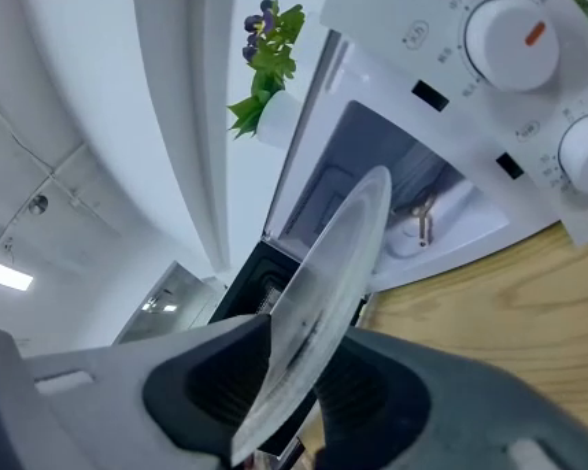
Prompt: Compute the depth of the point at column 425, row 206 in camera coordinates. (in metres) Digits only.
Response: 0.299

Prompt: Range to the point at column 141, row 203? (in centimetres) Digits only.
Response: 191.8

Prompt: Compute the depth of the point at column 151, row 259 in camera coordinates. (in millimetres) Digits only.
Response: 2899

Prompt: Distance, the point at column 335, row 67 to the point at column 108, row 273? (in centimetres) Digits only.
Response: 408.9

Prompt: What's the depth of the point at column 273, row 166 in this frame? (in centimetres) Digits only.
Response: 71.3

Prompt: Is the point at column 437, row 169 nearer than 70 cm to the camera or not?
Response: yes

